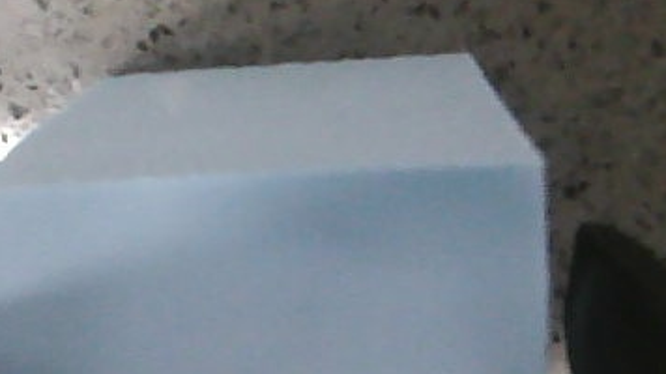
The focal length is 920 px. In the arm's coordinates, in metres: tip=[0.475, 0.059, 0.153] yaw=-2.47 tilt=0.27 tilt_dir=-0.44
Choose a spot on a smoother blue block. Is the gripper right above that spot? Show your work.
Smoother blue block: at (257, 294)
Where the gripper would land: (309, 309)
Gap right in the picture ≈ -0.003 m
Gap up in the picture ≈ 0.011 m
Picture right, in the arm's axes = (cos(yaw), sin(yaw)) = (cos(-2.47), sin(-2.47)) = (-0.783, -0.622)
Picture up, in the arm's axes = (-sin(yaw), cos(yaw)) = (0.622, -0.783)
Move = gap right × picture right + gap up × picture up = -0.003 × (-0.783, -0.622) + 0.011 × (0.622, -0.783) = (0.009, -0.007) m
Target = tip + move = (0.475, 0.059) + (0.009, -0.007) = (0.484, 0.052) m
Length of the move = √(0.009² + (-0.007)²) = 0.011 m
Lined up (within 0.02 m)? 0.011 < 0.02, so yes
